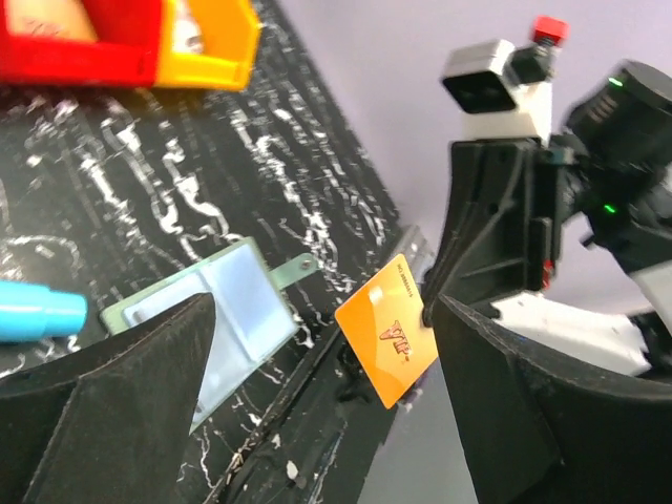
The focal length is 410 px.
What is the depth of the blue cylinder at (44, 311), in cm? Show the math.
Physical span ≈ 2.8 cm
Edge pixels: (44, 286), (44, 337)
Apparent span = 337 − 286 = 51 px
Depth = focal length × physical span ÷ apparent span = 410 × 2.8 ÷ 51 = 22.5 cm
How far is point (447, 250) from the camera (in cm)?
26.2
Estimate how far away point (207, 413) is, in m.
0.31
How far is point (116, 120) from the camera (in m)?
0.34
